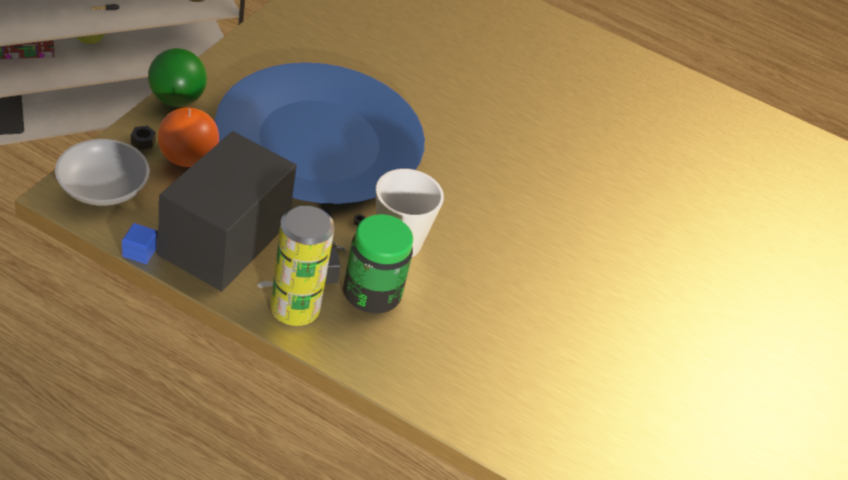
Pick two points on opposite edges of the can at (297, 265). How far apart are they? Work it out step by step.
Actual size ≈ 5.0 cm
Edges: (276, 262), (326, 269)
Apparent size = √((326 - 276)² + (269 - 262)²) = 50 px
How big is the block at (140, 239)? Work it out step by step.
Actual size ≈ 3.5 cm
Edges: (134, 259), (145, 227)
Apparent size = √((145 - 134)² + (259 - 227)²) = 34 px
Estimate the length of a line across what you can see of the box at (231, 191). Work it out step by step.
Actual size ≈ 15.7 cm
Edges: (186, 271), (258, 144)
Apparent size = √((258 - 186)² + (271 - 144)²) = 146 px
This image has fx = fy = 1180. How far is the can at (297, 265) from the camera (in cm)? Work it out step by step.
Distance = focal length · actual size / apparent size = 1180 · 5.0 / 50 = 118.0 cm
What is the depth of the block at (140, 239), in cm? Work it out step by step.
Distance = focal length · actual size / apparent size = 1180 · 3.5 / 34 = 121.5 cm
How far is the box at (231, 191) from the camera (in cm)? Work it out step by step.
Distance = focal length · actual size / apparent size = 1180 · 15.7 / 146 = 126.9 cm
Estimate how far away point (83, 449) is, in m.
2.065
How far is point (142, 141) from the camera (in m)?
1.371
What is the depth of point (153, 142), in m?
1.385
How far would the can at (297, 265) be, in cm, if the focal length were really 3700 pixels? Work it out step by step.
Distance = focal length · actual size / apparent size = 3700 · 5.0 / 50 = 370.0 cm
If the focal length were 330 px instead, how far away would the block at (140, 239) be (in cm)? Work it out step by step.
Distance = focal length · actual size / apparent size = 330 · 3.5 / 34 = 34.0 cm
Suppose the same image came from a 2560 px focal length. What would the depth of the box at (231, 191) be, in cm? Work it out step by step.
Distance = focal length · actual size / apparent size = 2560 · 15.7 / 146 = 275.3 cm
